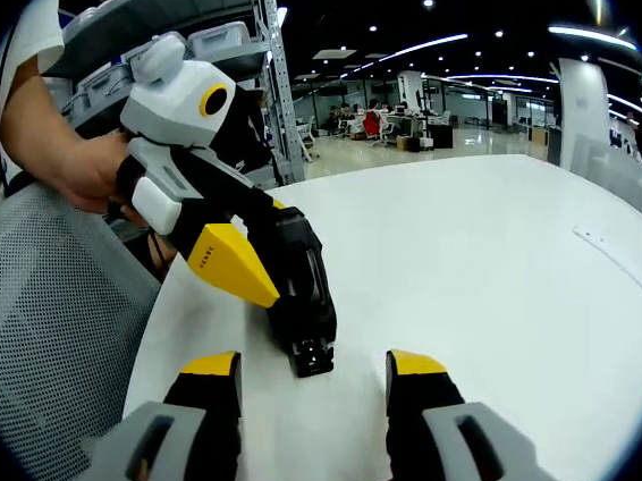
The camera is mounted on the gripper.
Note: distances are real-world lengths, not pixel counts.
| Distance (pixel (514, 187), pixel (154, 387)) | 64.0 centimetres |
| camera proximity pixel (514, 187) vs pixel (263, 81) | pixel (514, 187) |
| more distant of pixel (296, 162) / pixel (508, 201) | pixel (296, 162) |
